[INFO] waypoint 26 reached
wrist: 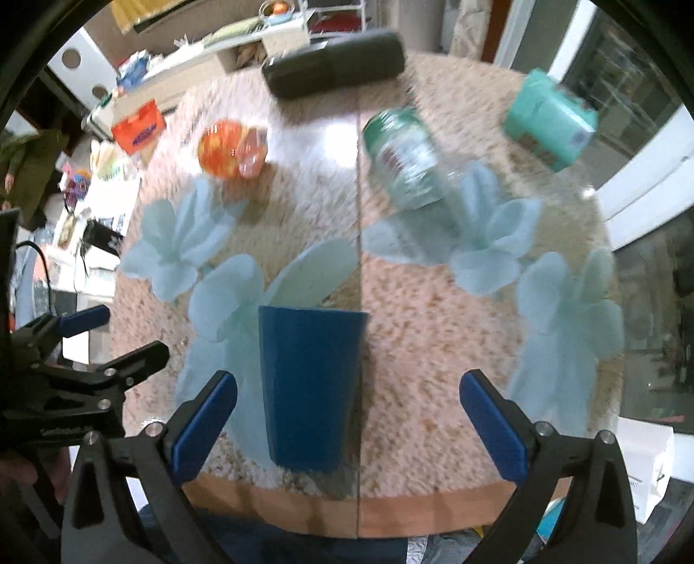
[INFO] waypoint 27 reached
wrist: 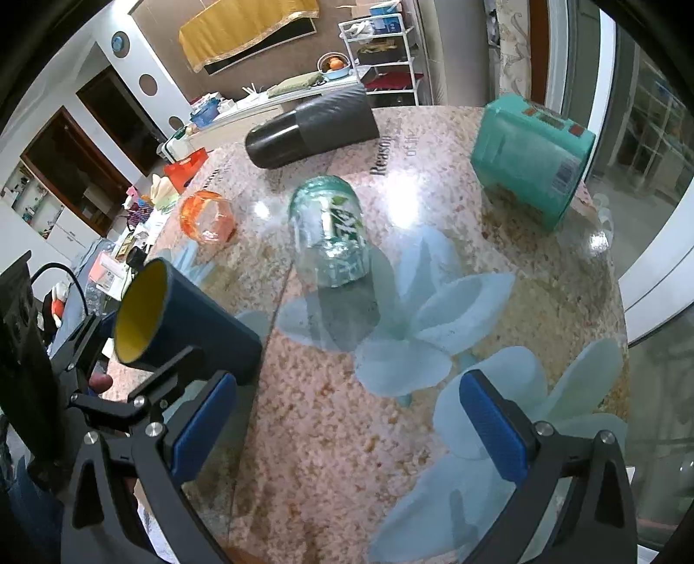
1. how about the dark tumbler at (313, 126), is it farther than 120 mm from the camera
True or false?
true
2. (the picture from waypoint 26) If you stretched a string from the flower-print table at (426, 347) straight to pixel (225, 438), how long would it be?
Around 207 mm, point to point.
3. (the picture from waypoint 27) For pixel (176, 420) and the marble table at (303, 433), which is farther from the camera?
The marble table at (303, 433) is the more distant one.
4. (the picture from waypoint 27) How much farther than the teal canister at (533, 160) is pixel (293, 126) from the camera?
Pixel (293, 126) is farther by 136 mm.
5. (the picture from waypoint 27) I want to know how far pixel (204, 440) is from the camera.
I'd say 75 mm.
